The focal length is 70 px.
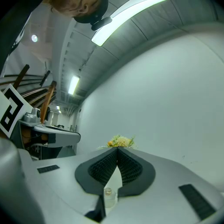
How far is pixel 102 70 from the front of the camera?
1.66 meters

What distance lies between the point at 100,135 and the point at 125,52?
1.64 metres

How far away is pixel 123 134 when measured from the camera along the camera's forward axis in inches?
24.82

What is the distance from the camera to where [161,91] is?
0.43 m

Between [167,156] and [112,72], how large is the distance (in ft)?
4.94

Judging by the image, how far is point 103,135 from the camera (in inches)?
35.38

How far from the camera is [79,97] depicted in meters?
2.98

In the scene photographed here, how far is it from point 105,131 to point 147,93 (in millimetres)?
682

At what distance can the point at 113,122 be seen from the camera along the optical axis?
31.68 inches

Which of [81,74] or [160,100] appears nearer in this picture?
[160,100]

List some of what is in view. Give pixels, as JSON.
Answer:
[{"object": "bottle", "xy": [107, 195]}]

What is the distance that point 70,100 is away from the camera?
3319mm

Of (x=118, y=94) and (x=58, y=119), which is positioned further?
(x=58, y=119)

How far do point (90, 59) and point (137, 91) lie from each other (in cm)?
147.7

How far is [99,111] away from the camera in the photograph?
119.3cm

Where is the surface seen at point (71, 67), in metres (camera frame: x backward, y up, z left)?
(-1.530, 1.256, 1.177)

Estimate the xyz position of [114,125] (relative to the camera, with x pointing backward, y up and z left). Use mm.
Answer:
(-778, -160, -28)

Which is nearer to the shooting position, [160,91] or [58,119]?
[160,91]
